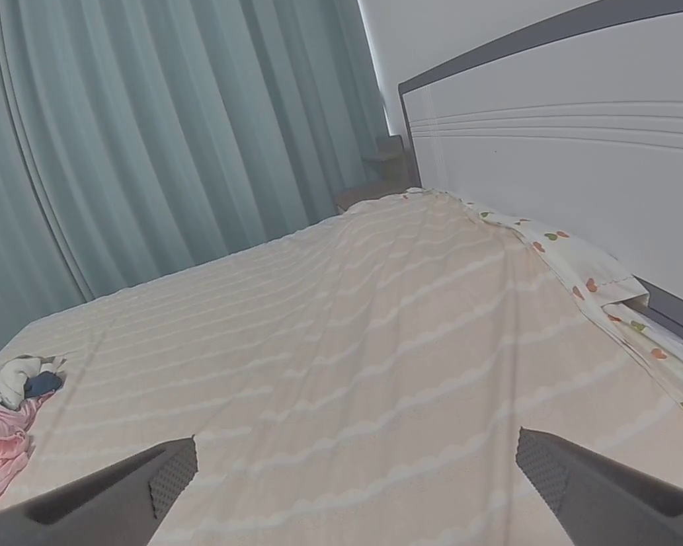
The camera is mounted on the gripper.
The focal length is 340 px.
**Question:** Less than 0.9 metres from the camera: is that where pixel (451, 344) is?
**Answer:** yes

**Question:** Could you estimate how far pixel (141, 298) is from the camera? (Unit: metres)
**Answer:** 1.168 metres from the camera.

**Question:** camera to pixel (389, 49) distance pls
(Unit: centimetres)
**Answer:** Roughly 125.3 centimetres.

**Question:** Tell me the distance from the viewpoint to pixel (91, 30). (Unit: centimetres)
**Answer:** It's roughly 114.9 centimetres from the lens.

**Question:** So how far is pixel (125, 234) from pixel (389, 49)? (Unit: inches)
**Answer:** Around 58.1 inches.

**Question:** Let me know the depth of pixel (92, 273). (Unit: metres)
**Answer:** 1.544 metres from the camera.

